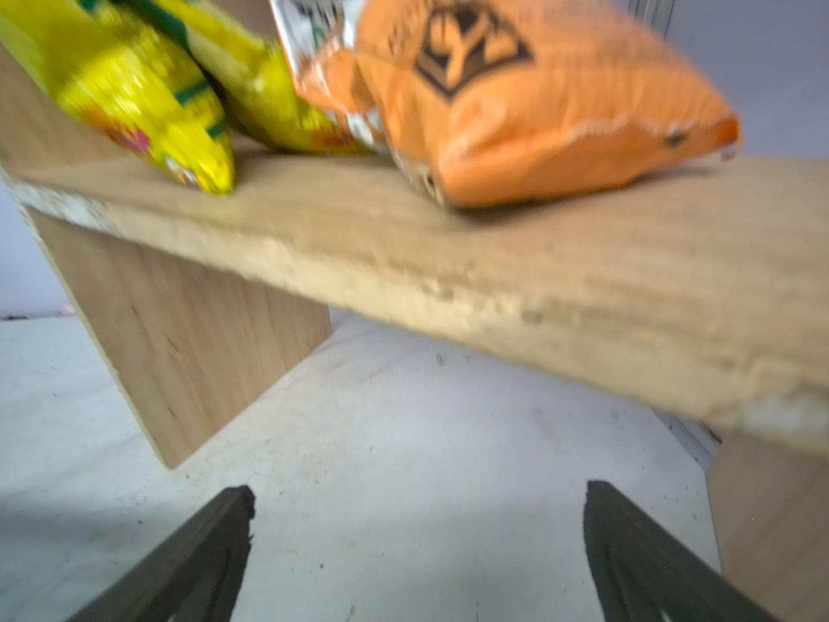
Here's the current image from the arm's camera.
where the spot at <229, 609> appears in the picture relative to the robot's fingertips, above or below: Below.
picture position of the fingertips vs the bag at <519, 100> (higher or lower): Lower.
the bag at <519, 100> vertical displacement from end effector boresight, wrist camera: Up by 9 cm.
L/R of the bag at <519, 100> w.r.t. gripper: Right.
